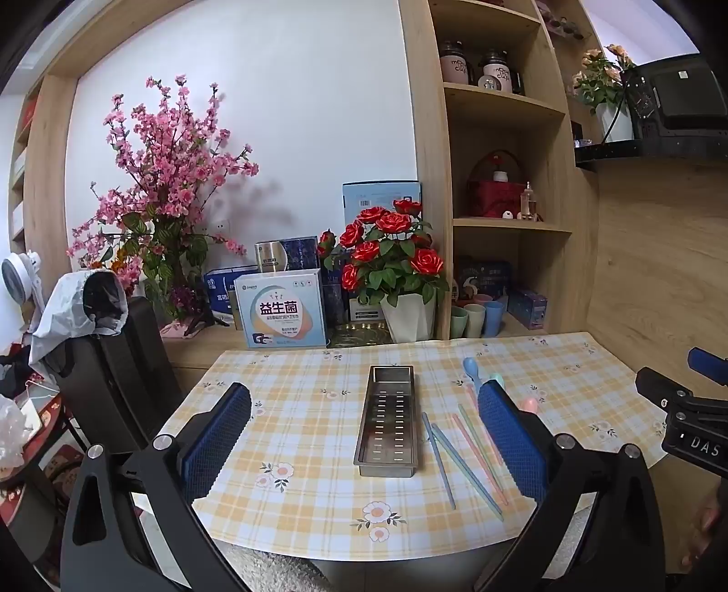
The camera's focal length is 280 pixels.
The depth at the point at (422, 450) is 42.9 centimetres.
Between the point at (240, 141) and the steel tray near (386, 423), the lens is nearest to the steel tray near (386, 423).
The point at (219, 293) sits 103.3 centimetres from the camera.
